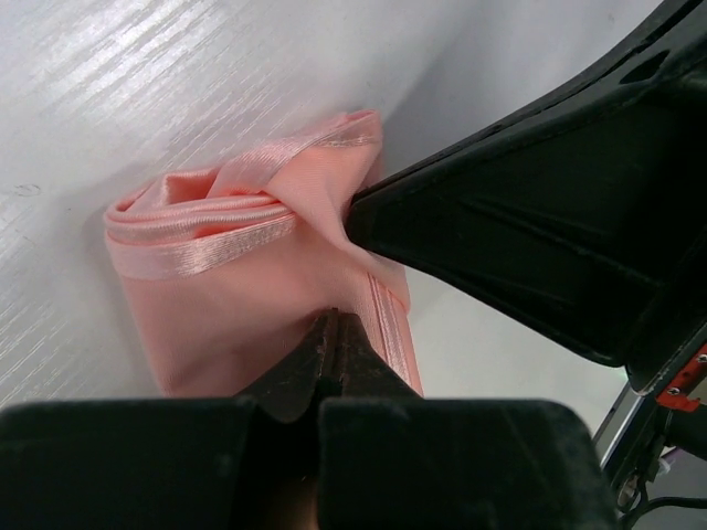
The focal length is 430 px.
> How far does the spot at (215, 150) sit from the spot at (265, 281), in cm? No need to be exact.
Approx. 4 centimeters
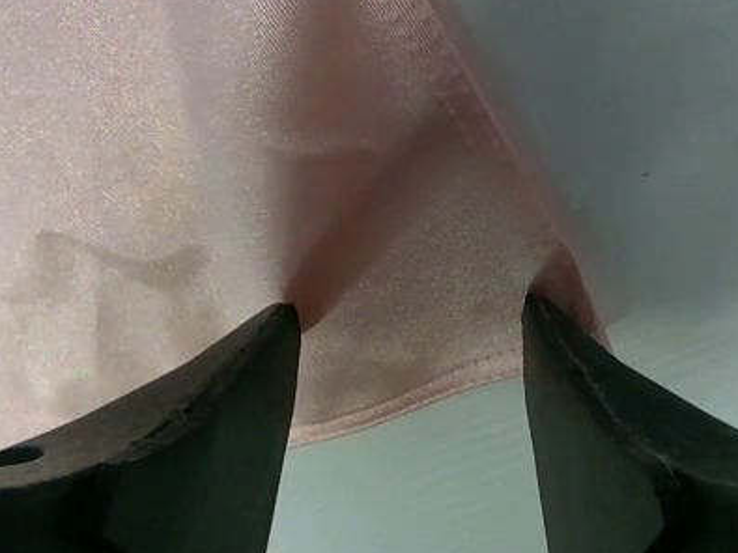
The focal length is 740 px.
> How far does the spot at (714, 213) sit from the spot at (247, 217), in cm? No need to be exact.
Approx. 9 centimeters
